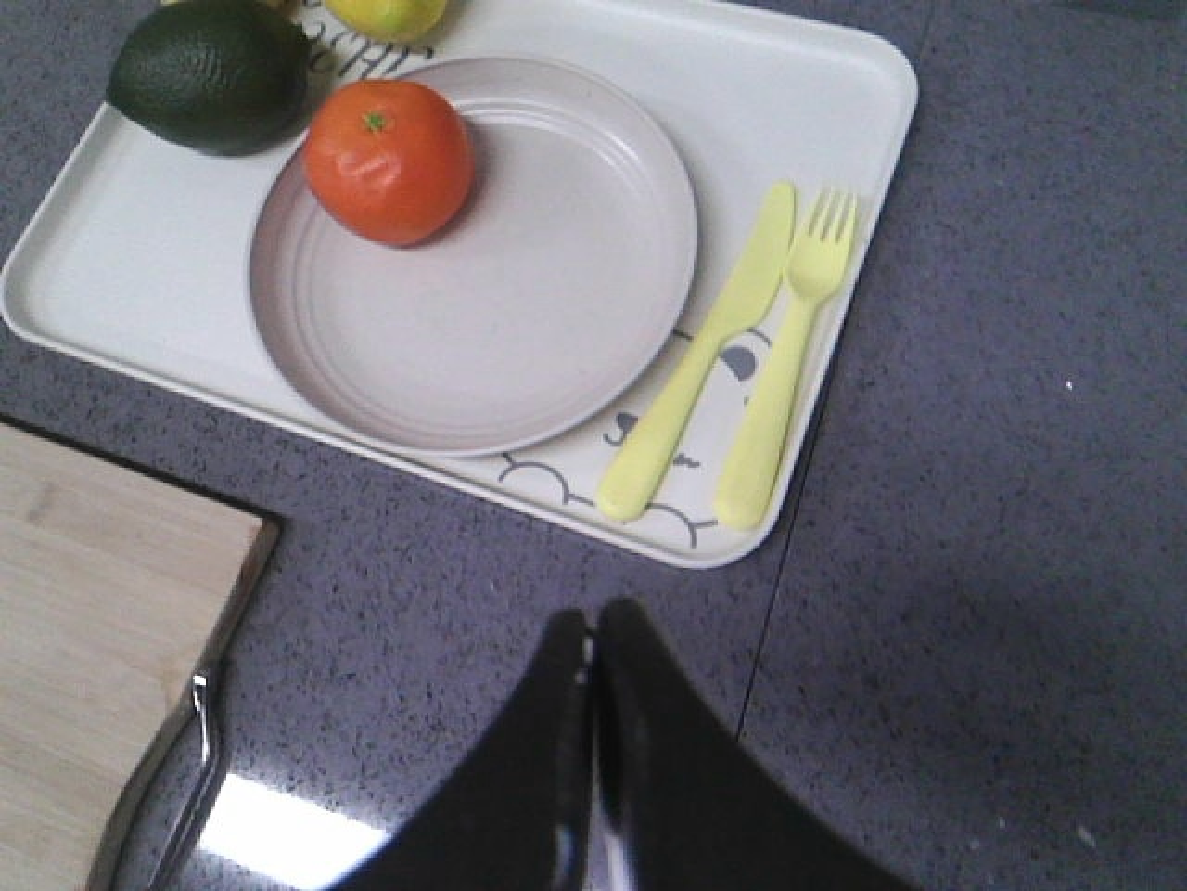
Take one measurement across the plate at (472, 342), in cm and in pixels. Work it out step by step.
True size ≈ 20.1 cm
Edges: (295, 389), (663, 131)
Size in the image = √((663 − 295)² + (389 − 131)²) = 449 px
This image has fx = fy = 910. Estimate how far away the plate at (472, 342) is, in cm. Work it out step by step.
Depth = focal length × true size / size in the image = 910 × 20.1 / 449 = 40.7 cm
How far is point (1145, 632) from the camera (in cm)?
34.1
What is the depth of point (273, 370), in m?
0.382
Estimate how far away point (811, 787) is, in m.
0.337
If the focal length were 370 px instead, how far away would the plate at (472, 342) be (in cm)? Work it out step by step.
Depth = focal length × true size / size in the image = 370 × 20.1 / 449 = 16.6 cm
